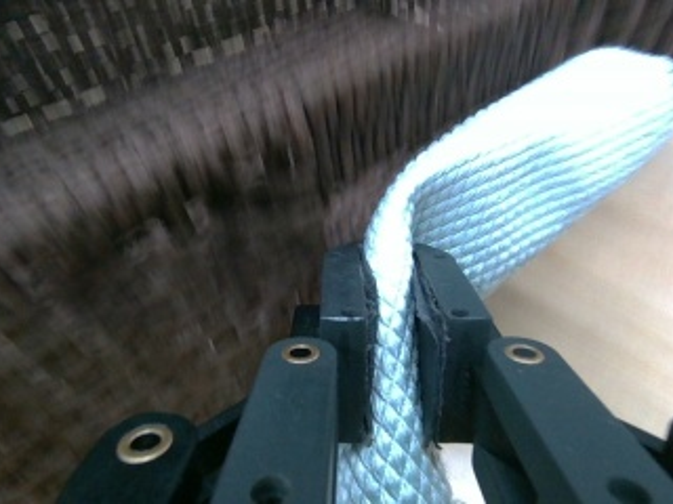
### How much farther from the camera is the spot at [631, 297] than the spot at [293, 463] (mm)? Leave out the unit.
143

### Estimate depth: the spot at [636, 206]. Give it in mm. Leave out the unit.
227

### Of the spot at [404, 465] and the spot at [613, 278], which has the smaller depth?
spot at [404, 465]

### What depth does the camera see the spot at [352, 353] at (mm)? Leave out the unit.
77

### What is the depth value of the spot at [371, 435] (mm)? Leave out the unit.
79

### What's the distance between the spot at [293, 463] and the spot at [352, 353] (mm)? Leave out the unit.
28

